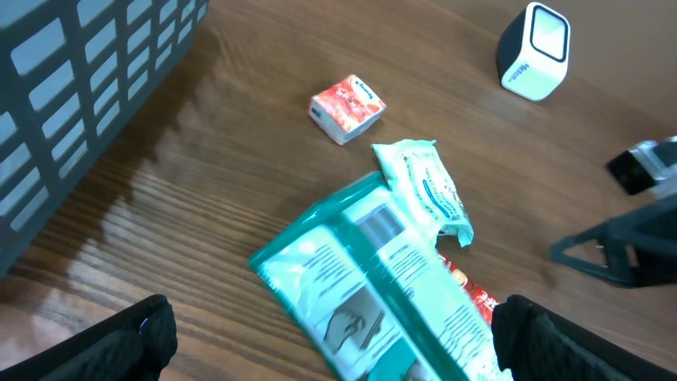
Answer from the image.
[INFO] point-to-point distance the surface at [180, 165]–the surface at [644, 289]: 0.57 meters
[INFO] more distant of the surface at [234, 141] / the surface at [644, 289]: The surface at [644, 289]
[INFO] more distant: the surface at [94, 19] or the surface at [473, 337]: The surface at [473, 337]
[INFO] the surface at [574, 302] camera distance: 0.38 meters
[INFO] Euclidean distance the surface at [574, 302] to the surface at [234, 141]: 0.40 meters
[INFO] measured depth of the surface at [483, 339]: 0.29 meters
